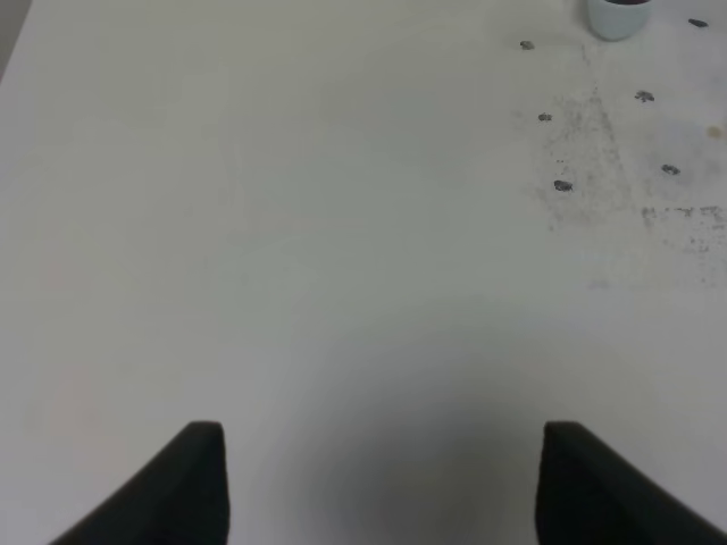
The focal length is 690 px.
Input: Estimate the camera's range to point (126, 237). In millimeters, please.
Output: Its depth is about 444 millimeters.
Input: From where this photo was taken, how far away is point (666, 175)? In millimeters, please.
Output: The depth is 458 millimeters.
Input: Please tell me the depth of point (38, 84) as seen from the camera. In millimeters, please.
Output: Looks like 527 millimeters.
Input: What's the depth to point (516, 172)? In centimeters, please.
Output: Looks like 46.5 centimeters.
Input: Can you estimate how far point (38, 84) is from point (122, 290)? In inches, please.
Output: ~8.4 inches
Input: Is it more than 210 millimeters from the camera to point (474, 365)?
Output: Yes
